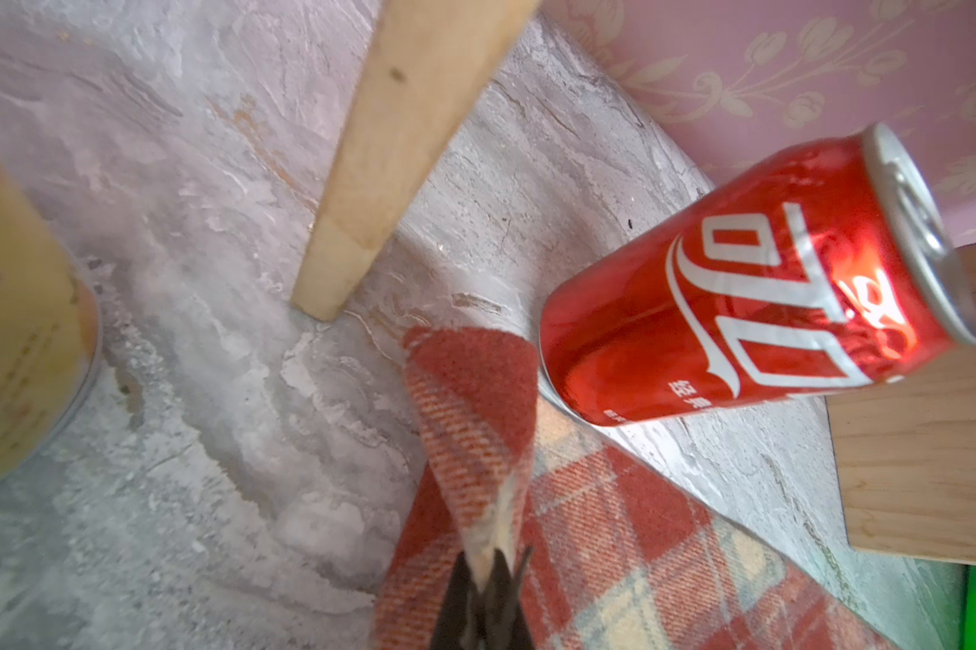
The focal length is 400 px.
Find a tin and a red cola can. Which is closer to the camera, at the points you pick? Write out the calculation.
Tin: pixel (14, 340), depth ≈ 6.6 cm
Red cola can: pixel (795, 286), depth ≈ 9.3 cm
Compare the depths: 6.6 < 9.3
Closer to the camera: tin
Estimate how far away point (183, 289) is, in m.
0.11
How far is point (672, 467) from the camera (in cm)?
20.3
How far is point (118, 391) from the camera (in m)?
0.10
